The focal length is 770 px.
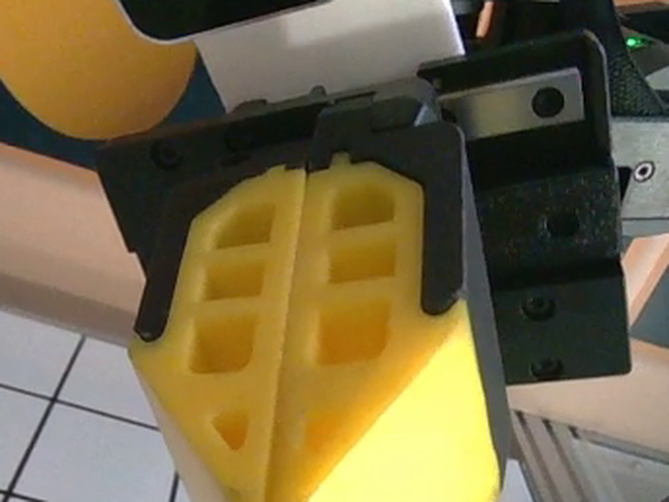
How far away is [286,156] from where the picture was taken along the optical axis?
13.9 centimetres

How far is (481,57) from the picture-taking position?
155 millimetres

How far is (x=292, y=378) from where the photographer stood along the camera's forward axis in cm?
10.2

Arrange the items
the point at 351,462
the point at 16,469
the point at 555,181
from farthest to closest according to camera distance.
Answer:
the point at 16,469 → the point at 555,181 → the point at 351,462

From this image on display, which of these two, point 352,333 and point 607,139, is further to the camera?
point 607,139

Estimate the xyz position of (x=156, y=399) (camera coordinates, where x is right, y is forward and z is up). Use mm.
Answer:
(-25, 107, -21)

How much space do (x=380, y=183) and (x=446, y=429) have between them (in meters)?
0.04

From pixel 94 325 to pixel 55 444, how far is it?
21.7 centimetres

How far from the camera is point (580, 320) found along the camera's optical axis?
158 millimetres

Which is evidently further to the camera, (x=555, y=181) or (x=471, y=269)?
(x=555, y=181)

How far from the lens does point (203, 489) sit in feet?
0.34

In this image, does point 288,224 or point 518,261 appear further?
point 518,261

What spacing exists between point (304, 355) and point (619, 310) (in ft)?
0.26

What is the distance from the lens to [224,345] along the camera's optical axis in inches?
4.45

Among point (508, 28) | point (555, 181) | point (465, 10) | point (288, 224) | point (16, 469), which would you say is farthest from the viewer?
point (16, 469)

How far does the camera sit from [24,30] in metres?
0.61

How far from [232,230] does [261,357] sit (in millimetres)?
30

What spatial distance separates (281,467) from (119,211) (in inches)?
3.46

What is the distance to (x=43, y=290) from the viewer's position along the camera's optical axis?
0.70 meters

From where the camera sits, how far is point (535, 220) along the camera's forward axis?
0.15 meters

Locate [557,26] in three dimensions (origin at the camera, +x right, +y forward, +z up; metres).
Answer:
(0.062, 0.223, 0.062)

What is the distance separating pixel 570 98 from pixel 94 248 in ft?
1.97

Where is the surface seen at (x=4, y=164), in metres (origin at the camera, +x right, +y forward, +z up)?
(-0.287, 0.656, 0.075)
